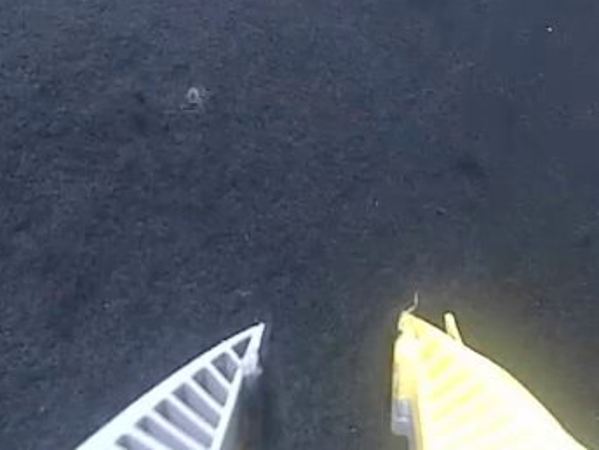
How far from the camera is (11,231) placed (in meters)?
0.251

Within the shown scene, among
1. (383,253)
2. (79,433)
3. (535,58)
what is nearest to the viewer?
(79,433)

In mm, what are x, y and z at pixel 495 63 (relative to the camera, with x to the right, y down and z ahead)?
(89, -74, 355)

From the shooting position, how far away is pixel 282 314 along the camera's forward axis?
0.246 meters

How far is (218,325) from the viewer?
9.42 inches

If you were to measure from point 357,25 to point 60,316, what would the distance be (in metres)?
0.194

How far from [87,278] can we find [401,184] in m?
0.117

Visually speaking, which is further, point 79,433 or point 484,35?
point 484,35

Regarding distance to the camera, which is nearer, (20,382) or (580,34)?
(20,382)

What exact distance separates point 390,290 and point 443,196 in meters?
0.051

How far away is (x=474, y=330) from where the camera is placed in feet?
0.835

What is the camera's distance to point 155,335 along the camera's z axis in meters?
0.234

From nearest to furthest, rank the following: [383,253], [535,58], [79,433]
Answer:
1. [79,433]
2. [383,253]
3. [535,58]

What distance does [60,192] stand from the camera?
26.4cm

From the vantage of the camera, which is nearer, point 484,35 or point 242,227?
point 242,227

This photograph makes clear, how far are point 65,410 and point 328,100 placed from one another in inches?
6.30

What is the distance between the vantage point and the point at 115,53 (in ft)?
1.041

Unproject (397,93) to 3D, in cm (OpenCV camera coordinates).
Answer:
(4.1, -5.5, 32.8)

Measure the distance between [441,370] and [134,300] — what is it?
5.54 inches

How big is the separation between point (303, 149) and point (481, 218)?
71 millimetres

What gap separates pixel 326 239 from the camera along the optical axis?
0.883ft

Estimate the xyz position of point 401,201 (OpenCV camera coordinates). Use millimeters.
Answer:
(37, -9, 287)

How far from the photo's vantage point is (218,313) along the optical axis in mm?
243
